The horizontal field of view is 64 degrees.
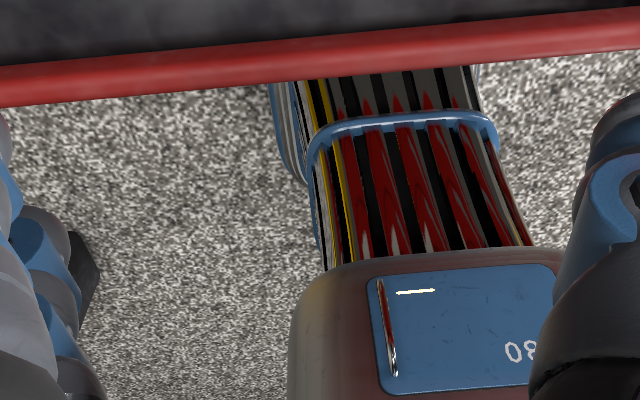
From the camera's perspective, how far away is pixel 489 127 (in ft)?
2.547

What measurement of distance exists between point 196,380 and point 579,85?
5.890 feet

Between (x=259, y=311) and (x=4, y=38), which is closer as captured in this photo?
(x=4, y=38)

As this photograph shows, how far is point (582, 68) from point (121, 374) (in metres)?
1.985

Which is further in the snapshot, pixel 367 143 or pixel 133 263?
pixel 133 263

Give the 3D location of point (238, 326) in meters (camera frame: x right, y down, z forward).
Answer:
(-0.306, 0.476, 1.915)

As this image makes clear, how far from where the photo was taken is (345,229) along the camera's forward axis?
2.223 feet

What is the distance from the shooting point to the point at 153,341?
1.955 meters

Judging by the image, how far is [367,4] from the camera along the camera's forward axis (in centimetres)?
33.1

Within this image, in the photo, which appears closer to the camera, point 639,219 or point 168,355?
point 639,219

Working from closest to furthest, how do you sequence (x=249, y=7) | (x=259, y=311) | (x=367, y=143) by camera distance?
1. (x=249, y=7)
2. (x=367, y=143)
3. (x=259, y=311)

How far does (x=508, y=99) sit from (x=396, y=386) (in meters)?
1.092

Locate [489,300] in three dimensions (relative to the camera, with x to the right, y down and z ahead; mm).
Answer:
(157, 93, 472)

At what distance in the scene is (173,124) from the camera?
1.339 meters

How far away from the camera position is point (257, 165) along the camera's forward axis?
1436 millimetres

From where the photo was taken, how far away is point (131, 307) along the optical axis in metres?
1.818

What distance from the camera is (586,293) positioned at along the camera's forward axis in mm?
68

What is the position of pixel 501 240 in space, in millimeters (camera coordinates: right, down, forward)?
(211, 47, 592)

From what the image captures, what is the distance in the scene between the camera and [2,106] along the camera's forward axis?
13.26 inches

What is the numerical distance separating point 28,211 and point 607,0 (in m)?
0.365

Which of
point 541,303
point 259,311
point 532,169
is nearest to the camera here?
point 541,303

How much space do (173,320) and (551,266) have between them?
161.8cm

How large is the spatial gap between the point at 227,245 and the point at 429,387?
1283 mm
